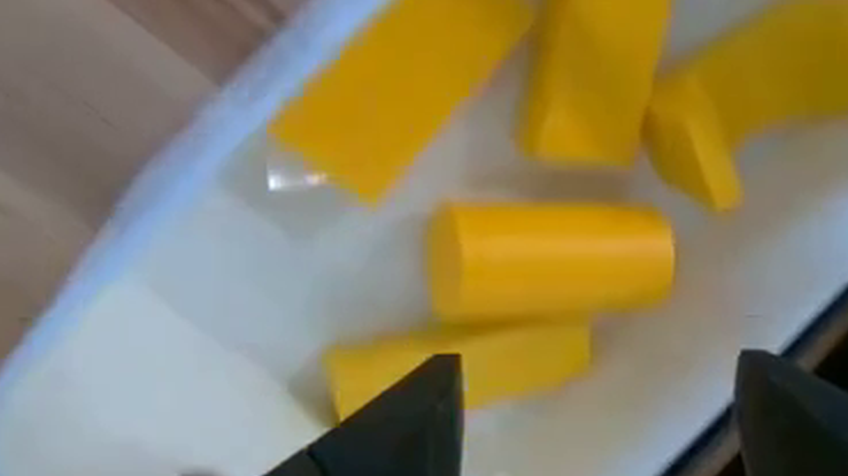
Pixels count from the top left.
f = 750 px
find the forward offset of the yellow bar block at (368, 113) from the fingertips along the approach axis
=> Something like 7.8 centimetres.
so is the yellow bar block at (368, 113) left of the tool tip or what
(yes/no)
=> Yes.
